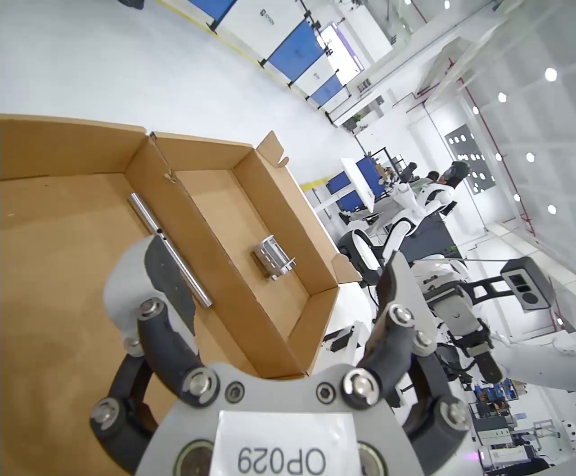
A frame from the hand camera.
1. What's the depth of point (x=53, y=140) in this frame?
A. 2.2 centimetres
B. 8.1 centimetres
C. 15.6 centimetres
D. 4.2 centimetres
C
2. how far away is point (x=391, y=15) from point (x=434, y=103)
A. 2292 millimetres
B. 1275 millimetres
A
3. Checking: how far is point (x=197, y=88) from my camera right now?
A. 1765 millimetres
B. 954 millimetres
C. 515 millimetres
A
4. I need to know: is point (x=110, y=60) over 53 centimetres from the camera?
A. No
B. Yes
B
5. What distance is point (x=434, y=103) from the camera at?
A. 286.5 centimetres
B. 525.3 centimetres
B
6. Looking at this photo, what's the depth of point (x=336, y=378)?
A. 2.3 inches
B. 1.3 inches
A
